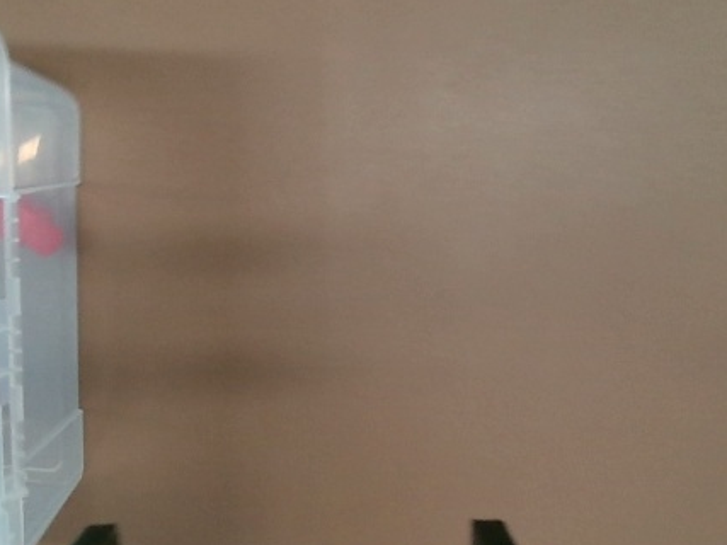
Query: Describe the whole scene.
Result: A mostly bare, plain brown surface fills the view, with soft shadows on its left side. A clear plastic container is partly visible along the left edge, with something pinkish-red showing in it. Two small dark tips, probably the gripper's, poke in at the bottom.
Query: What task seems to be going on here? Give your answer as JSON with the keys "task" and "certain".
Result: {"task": "unclear; the gripper appears to be over a mostly empty surface and isn't visibly holding anything", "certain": false}
Query: What depth would a depth sensor at the camera report for the surface at (84, 12)? No need to be exact.
Result: 493 mm.
Query: Okay, the point located at (40, 227) versus the surface at (174, 525): which one's closer to the camera?
Result: The point located at (40, 227).
Query: Estimate the camera's range to the surface at (295, 113). No need to be exact.
Result: 503 mm.
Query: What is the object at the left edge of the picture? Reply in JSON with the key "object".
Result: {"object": "clear plastic box"}
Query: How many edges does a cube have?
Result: Twelve edges
